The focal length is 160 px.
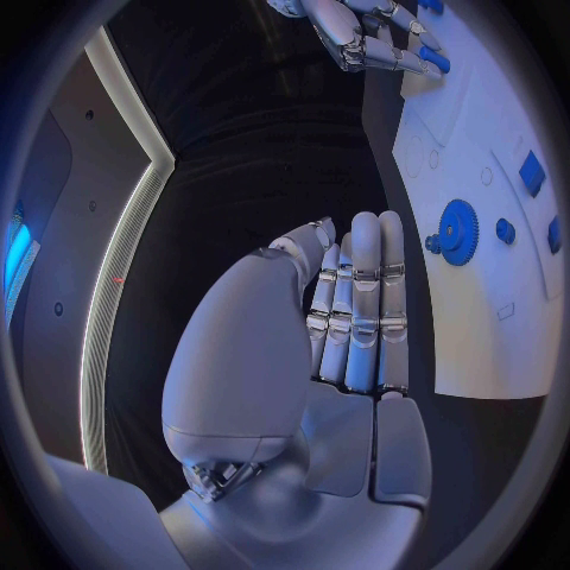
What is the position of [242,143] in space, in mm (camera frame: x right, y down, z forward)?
(-348, -885, 1042)

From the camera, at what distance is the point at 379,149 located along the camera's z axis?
0.340 metres

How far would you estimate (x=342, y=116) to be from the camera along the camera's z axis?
797 mm

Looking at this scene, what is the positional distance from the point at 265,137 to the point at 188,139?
979 millimetres

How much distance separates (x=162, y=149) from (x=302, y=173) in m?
1.760

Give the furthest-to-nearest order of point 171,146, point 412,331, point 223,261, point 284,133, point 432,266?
point 171,146 > point 284,133 > point 223,261 > point 412,331 > point 432,266

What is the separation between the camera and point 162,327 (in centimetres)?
67.5

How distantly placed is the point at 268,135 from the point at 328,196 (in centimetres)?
67.1

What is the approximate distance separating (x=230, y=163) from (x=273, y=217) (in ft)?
2.095

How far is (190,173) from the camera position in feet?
3.770

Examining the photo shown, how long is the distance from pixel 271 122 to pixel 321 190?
0.707 meters

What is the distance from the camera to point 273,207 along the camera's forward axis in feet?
2.544

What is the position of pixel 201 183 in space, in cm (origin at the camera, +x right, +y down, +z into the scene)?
(-65.9, -62.3, 103.6)

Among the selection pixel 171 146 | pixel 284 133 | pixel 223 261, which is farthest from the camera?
pixel 171 146

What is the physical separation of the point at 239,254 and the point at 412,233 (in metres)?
0.658

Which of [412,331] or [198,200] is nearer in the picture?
[412,331]

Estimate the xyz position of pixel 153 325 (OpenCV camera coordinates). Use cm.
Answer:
(-73.0, 17.8, 68.8)

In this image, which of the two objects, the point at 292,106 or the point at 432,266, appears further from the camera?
the point at 292,106

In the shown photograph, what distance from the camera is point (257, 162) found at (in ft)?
3.087

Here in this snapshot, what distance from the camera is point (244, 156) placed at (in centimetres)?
98.6

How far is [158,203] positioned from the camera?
1.133 meters

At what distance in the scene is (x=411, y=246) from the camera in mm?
241
